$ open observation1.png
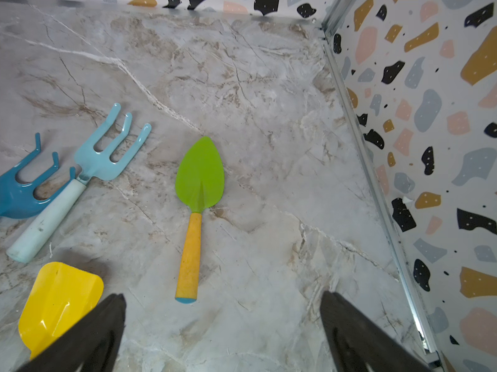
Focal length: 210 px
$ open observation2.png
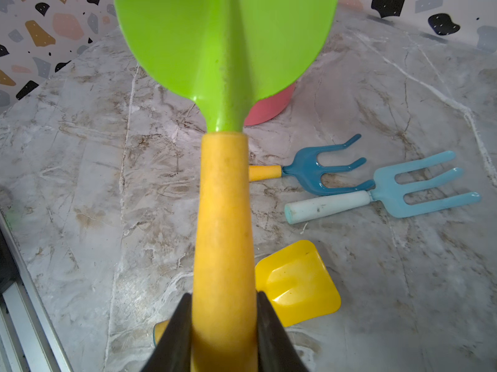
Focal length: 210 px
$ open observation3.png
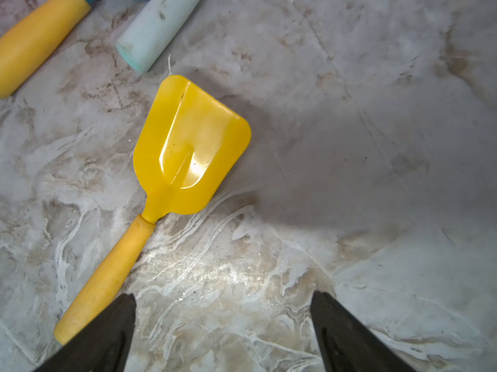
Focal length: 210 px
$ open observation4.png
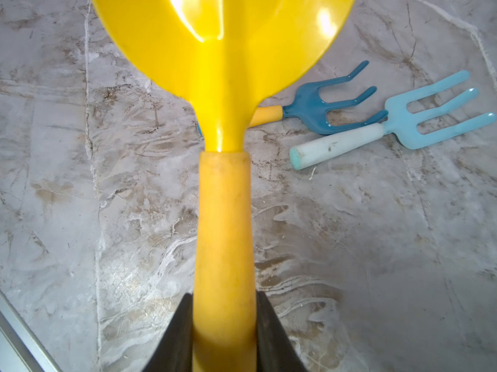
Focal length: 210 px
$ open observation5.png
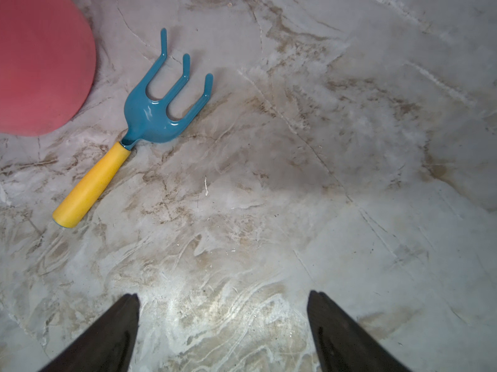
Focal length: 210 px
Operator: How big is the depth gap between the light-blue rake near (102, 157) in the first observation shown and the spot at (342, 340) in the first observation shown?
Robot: The light-blue rake near (102, 157) in the first observation shown is 18.6 cm farther back.
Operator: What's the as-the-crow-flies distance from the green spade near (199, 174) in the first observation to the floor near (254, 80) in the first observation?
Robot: Approximately 20.7 cm.
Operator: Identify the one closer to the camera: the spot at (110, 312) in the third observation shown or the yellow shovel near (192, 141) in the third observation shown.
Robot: I'd say the spot at (110, 312) in the third observation shown.
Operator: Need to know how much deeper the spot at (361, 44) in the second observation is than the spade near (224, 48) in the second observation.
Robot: Depth difference is 32.8 cm.
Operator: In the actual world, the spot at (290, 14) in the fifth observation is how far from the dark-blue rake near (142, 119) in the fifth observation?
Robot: Approximately 18.3 cm.
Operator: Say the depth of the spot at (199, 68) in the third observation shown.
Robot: Depth: 16.3 cm.
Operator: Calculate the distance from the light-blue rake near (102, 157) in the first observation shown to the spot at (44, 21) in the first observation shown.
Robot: Close to 26.5 cm.
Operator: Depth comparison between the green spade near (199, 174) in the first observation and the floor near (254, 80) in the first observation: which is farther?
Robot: The floor is farther.
